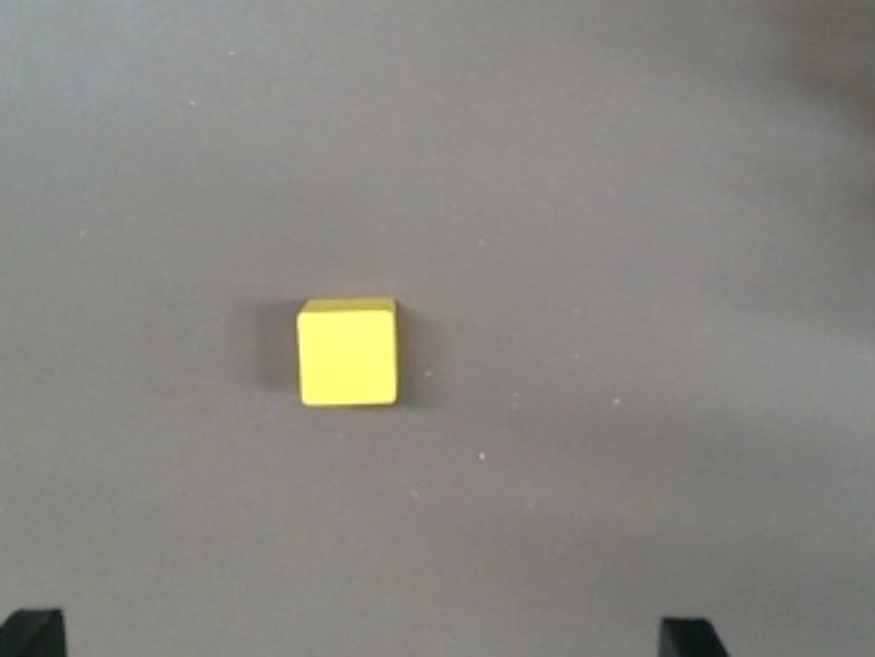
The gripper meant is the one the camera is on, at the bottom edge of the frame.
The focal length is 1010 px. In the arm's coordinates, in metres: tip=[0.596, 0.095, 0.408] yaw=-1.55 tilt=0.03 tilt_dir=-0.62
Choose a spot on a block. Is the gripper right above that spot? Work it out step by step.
Block: at (347, 335)
Going straight down, the gripper lands at: (401, 312)
Offset right in the picture ≈ -0.027 m
Offset up in the picture ≈ -0.004 m
Picture right, in the arm's axes = (cos(yaw), sin(yaw)) = (cos(-1.55), sin(-1.55)) = (0.021, -1.000)
Picture up, in the arm's axes = (-sin(yaw), cos(yaw)) = (1.000, 0.021)
Move = offset right * picture right + offset up * picture up = -0.027 * (0.021, -1.000) + (-0.004) * (1.000, 0.021) = (-0.005, 0.027) m
Goal = tip + move = (0.596, 0.095) + (-0.005, 0.027) = (0.591, 0.122) m
Length of the move = sqrt((-0.005)^2 + 0.027^2) = 0.027 m
Lined up (within 0.02 m)? 0.027 >= 0.02, so no
